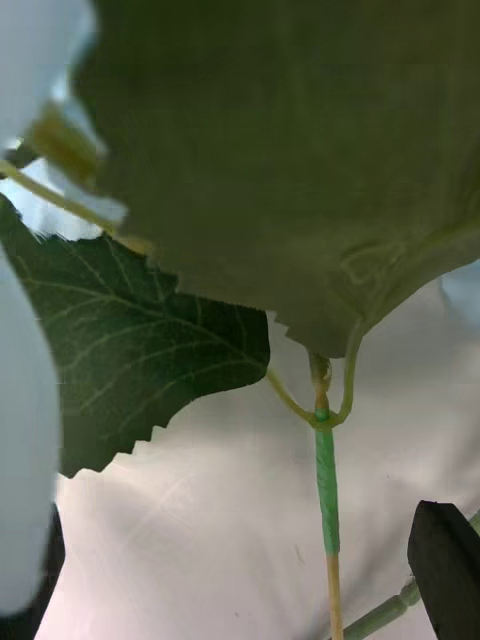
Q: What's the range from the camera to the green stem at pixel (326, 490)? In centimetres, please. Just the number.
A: 12.9
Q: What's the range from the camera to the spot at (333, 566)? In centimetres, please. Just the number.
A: 13.6
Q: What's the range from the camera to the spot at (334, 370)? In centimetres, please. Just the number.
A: 11.8
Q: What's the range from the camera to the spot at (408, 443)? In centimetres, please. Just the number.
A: 12.3
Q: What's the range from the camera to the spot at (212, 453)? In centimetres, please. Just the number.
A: 12.9
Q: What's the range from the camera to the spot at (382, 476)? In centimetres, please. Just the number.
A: 12.6
